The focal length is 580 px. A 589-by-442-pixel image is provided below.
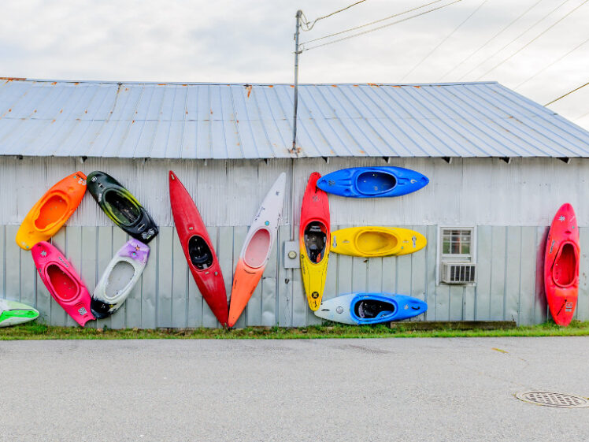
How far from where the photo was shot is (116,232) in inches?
396

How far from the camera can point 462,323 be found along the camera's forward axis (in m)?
11.0

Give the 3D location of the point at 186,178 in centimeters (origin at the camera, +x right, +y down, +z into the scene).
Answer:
(-195, -77, 1027)

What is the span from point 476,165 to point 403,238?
6.24 ft

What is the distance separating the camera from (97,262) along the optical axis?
32.9ft

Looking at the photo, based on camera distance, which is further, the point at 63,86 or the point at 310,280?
the point at 63,86

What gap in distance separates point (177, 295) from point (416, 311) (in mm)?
4373

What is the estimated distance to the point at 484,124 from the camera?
1241 cm

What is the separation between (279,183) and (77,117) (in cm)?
460

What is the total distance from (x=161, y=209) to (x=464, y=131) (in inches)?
243

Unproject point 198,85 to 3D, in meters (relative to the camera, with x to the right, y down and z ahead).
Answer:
(-2.36, -3.31, 13.93)

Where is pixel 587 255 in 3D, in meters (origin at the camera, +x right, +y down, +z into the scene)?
(5.43, 0.65, 11.46)

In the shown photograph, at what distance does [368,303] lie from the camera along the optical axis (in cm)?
1084

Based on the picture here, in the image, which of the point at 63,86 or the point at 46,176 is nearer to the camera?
the point at 46,176

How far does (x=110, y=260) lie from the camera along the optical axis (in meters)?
10.1

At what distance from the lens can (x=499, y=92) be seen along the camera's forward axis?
14677 millimetres

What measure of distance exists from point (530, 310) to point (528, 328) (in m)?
0.42

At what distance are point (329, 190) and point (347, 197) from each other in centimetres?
37

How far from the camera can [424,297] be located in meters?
11.0

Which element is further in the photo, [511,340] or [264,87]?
[264,87]

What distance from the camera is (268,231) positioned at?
1037 centimetres
